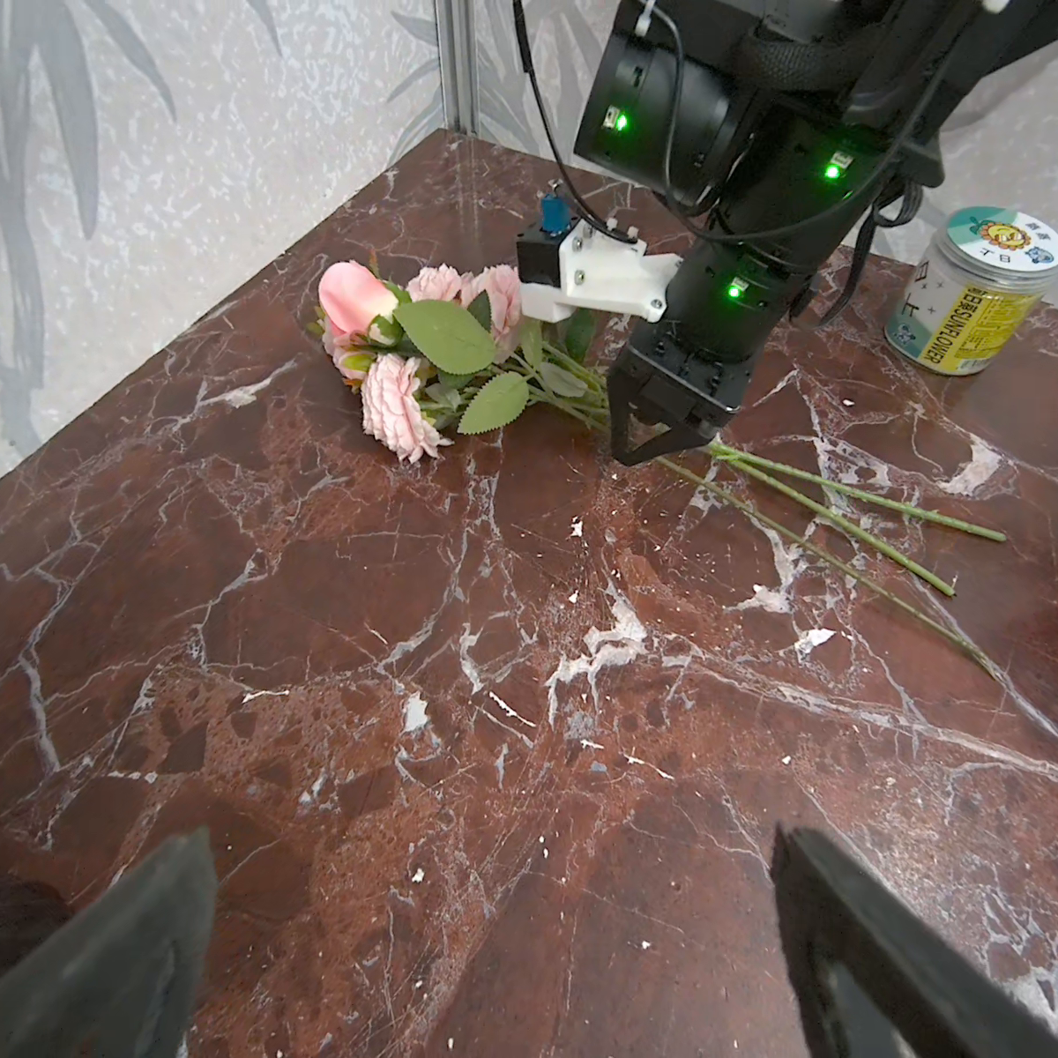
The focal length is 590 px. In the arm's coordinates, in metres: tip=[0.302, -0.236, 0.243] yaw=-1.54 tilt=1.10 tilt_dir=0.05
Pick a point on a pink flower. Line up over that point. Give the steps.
Pink flower: at (393, 420)
Going straight down, the gripper lands at: (516, 944)
Offset right in the picture ≈ -0.076 m
Offset up in the picture ≈ 0.278 m
Picture right, in the arm's axes = (cos(yaw), sin(yaw)) = (cos(-1.54), sin(-1.54)) = (0.031, -1.000)
Picture up, in the arm's axes = (-sin(yaw), cos(yaw)) = (1.000, 0.031)
Move = offset right × picture right + offset up × picture up = -0.076 × (0.031, -1.000) + 0.278 × (1.000, 0.031) = (0.276, 0.085) m
Goal = tip + move = (0.302, -0.236) + (0.276, 0.085) = (0.578, -0.151) m
Length of the move = √(0.276² + 0.085²) = 0.289 m
Lined up already (within 0.02 m)? 0.289 ≥ 0.02, so no
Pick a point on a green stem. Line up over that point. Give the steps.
Green stem: at (746, 457)
Going straight down, the gripper lands at: (516, 944)
Offset right in the picture ≈ 0.175 m
Offset up in the picture ≈ 0.277 m
Picture right, in the arm's axes = (cos(yaw), sin(yaw)) = (cos(-1.54), sin(-1.54)) = (0.031, -1.000)
Picture up, in the arm's axes = (-sin(yaw), cos(yaw)) = (1.000, 0.031)
Move = offset right × picture right + offset up × picture up = 0.175 × (0.031, -1.000) + 0.277 × (1.000, 0.031) = (0.282, -0.166) m
Goal = tip + move = (0.302, -0.236) + (0.282, -0.166) = (0.584, -0.402) m
Length of the move = √(0.282² + (-0.166)²) = 0.327 m
Lined up already (within 0.02 m)? 0.327 ≥ 0.02, so no
